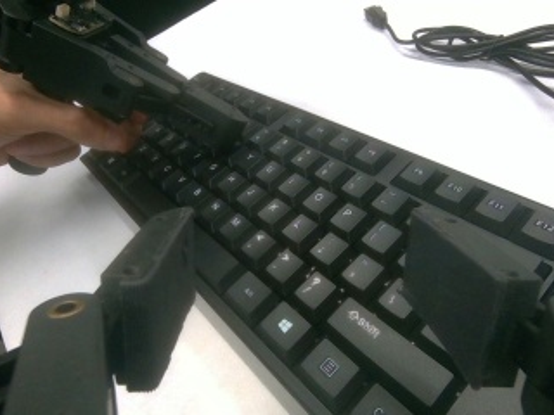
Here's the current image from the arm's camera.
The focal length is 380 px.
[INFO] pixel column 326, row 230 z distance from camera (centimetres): 18
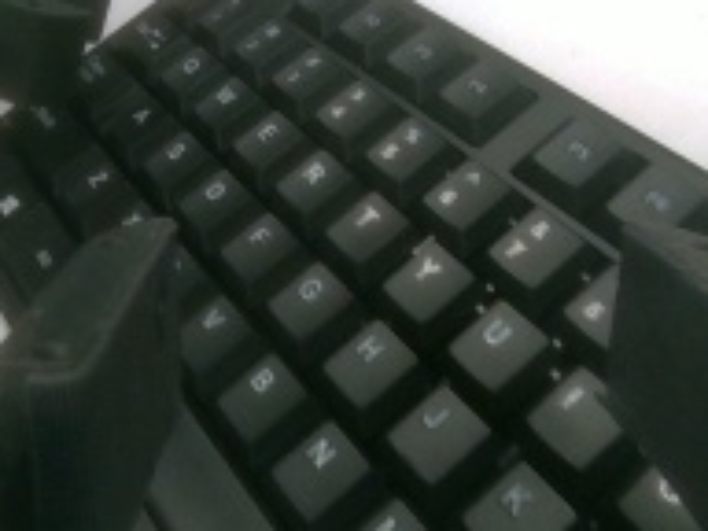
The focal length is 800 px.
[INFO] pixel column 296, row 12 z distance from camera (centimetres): 21
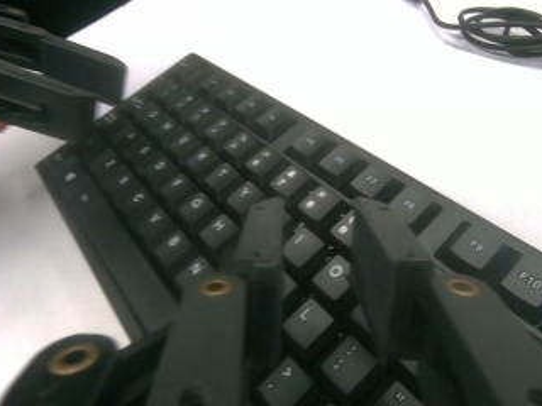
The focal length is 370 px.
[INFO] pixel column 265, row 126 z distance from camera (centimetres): 19
